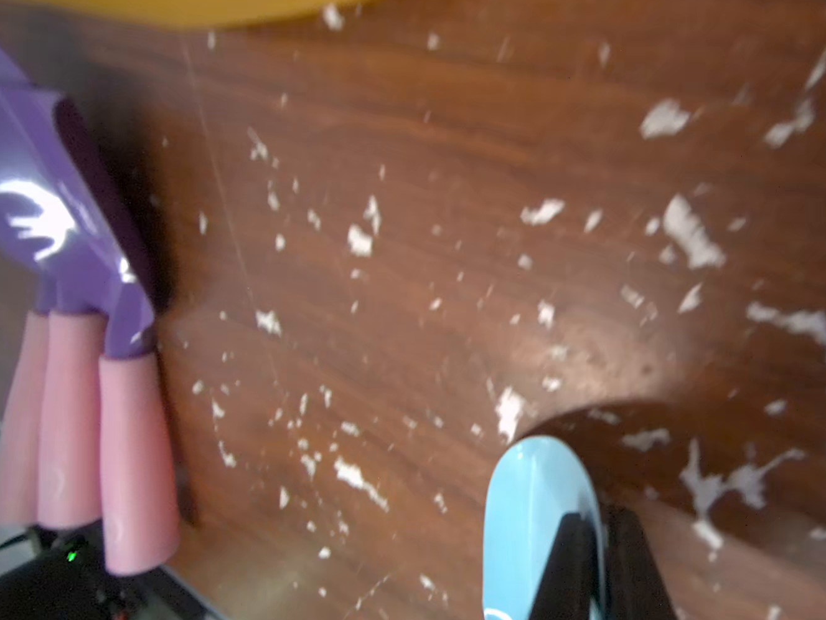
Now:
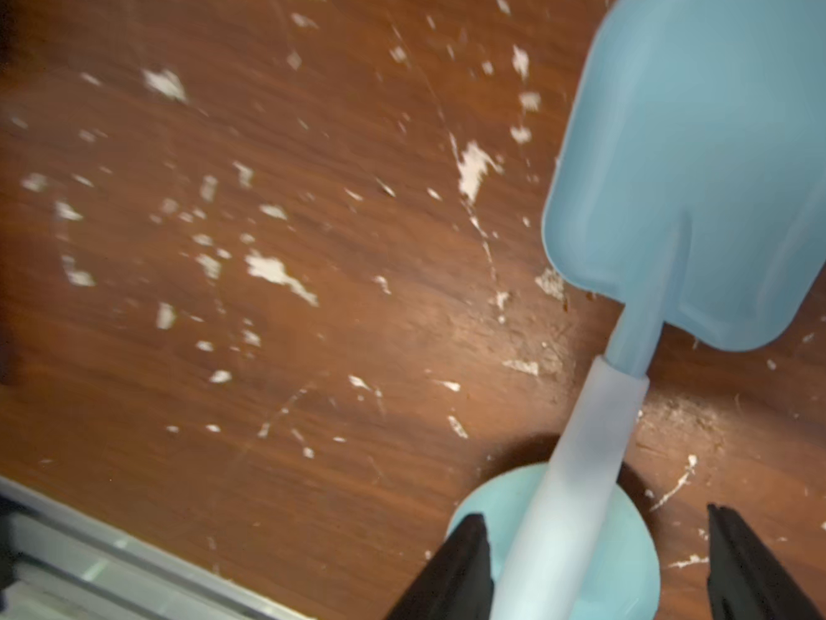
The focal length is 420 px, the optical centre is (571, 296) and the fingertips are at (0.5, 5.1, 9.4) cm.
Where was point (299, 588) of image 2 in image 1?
out of view
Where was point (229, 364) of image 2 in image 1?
[329, 544]
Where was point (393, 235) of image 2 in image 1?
[444, 461]
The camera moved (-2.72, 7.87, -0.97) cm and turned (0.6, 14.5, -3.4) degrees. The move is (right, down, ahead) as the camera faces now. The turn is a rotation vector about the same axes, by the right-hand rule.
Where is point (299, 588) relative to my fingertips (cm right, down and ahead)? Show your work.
Match in image 1: out of view, so can't triangulate
Estimated depth: about 18.3 cm
Right of the camera: about -11.9 cm
Down from the camera: about 11.9 cm
From the fingertips = (right, down, depth) - fingertips = (-11.9, 11.9, 18.3) - (0.5, 5.1, 9.4) = (-12.4, 6.8, 8.9) cm
Is that point where the fingertips would close? no
